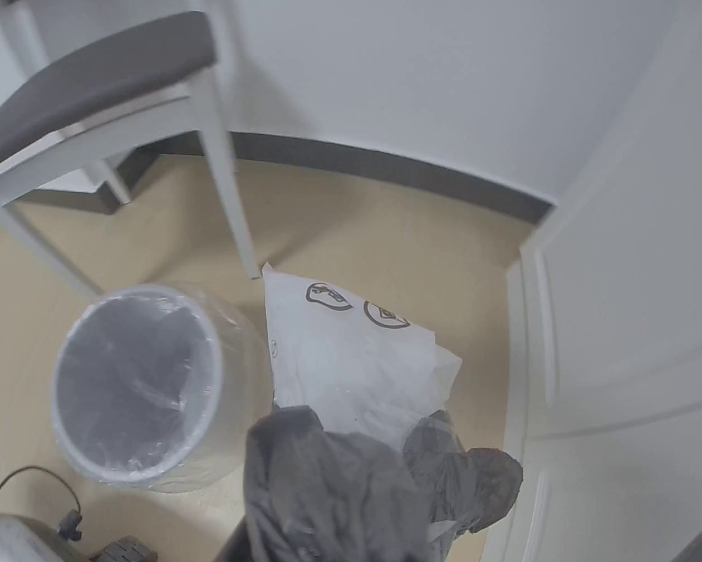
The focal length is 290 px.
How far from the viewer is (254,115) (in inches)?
26.76

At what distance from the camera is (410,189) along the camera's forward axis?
2.612 feet

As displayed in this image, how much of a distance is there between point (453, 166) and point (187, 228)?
2.264ft

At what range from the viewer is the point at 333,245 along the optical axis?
0.661 m

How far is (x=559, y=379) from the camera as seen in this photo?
0.381 m

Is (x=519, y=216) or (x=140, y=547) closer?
(x=140, y=547)

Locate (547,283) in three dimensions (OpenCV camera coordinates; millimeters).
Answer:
(360, -2, 485)

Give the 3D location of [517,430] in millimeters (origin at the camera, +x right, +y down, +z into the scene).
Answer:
(308, 256, 448)

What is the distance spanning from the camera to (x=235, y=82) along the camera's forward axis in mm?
602

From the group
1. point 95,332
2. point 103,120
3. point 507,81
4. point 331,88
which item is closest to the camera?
point 103,120

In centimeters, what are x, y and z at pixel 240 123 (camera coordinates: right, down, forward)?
(-28.5, -43.3, 70.0)

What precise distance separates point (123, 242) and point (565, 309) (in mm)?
958

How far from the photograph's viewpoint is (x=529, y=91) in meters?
0.513

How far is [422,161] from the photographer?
0.729 meters

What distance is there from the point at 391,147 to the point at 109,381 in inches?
30.28

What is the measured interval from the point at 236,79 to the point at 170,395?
71.1 cm

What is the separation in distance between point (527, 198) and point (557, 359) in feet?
1.636

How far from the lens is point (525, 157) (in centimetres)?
64.4

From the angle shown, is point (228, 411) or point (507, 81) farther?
point (507, 81)

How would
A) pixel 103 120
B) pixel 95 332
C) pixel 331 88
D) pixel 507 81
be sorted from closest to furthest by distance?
pixel 103 120
pixel 95 332
pixel 507 81
pixel 331 88

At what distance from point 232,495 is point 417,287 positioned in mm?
545

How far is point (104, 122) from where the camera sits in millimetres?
233

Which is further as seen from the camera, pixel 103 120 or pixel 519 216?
pixel 519 216
